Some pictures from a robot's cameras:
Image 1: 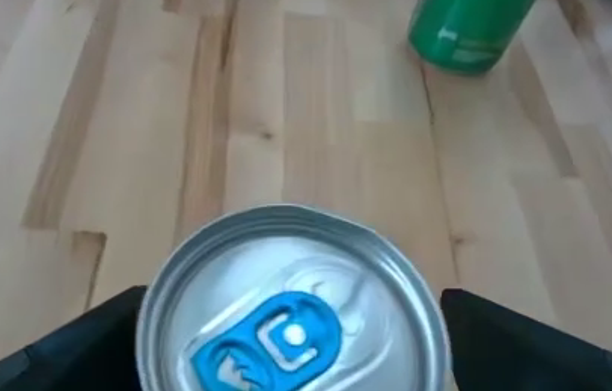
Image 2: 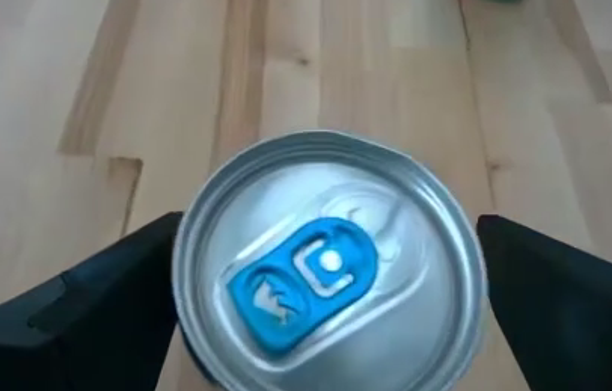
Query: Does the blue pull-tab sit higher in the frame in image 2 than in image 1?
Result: yes
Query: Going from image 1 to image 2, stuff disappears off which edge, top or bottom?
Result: top
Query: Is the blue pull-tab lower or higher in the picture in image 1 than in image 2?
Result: lower
